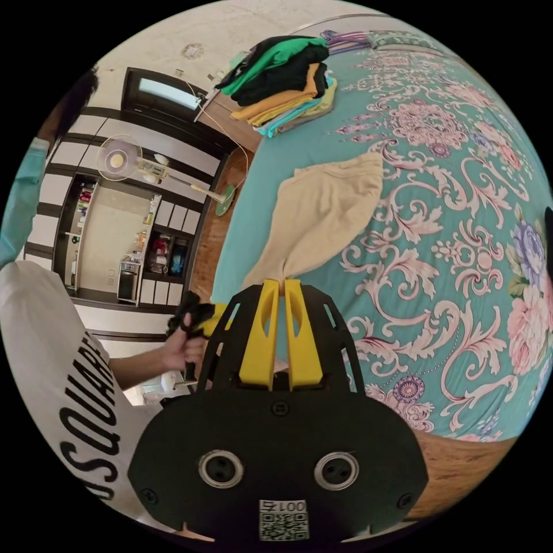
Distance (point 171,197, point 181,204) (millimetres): 158
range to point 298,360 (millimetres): 66
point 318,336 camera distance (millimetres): 76
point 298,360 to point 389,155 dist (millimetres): 391
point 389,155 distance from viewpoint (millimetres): 215
